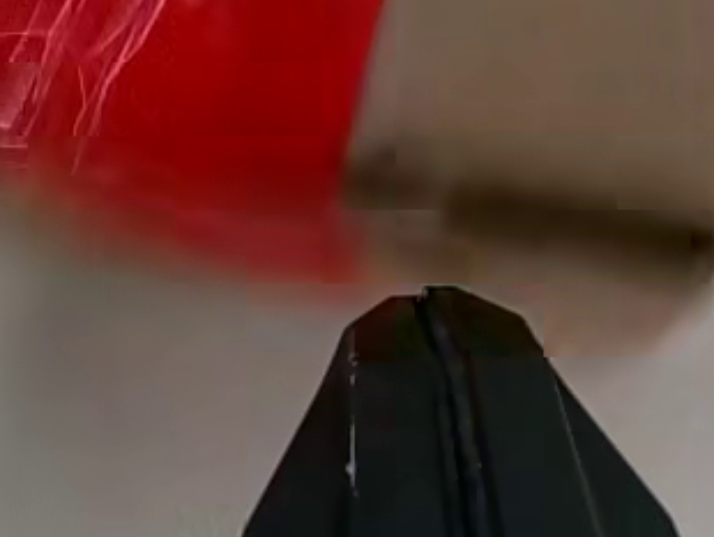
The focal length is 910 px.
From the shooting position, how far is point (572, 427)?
6.8 cm

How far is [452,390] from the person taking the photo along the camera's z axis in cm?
7.0

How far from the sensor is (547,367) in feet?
0.239

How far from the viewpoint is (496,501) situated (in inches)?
2.45

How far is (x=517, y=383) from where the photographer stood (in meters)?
0.071

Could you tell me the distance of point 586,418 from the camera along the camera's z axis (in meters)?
0.070
